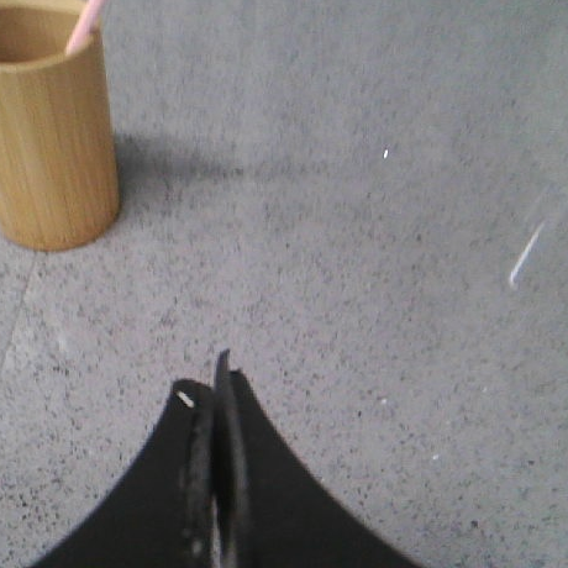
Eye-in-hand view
<question>quick check: the bamboo cylinder left or right of the tool tip</question>
<answer>left</answer>
<question>gripper cam: up or down to line up with the bamboo cylinder?</question>
<answer>up</answer>
<question>gripper pushed 100 millimetres where it points... still short of the bamboo cylinder? (Y/N)</question>
<answer>Y</answer>
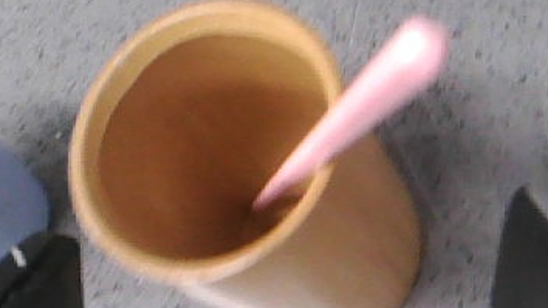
<question>quick check: the cup near x=200, y=106 left or right of the tool tip</question>
<answer>left</answer>
<question>gripper pushed 300 millimetres where it points... still short of the cup near x=200, y=106? (Y/N)</question>
<answer>N</answer>
